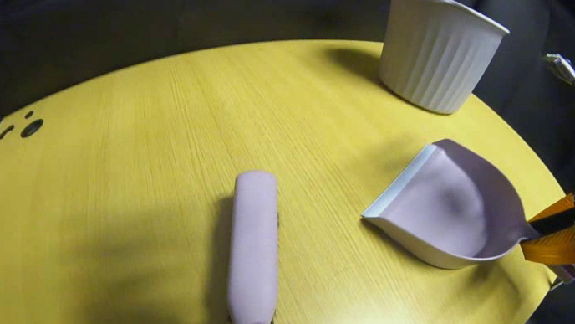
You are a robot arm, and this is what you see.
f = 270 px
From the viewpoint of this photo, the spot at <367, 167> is 30.4 centimetres away.
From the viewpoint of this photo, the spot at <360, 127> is 35.2 centimetres away.
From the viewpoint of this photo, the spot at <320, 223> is 24.7 centimetres away.
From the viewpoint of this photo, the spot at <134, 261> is 19.5 centimetres away.
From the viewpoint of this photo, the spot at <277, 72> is 43.3 centimetres away.
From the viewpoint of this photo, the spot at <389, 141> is 34.1 centimetres away.
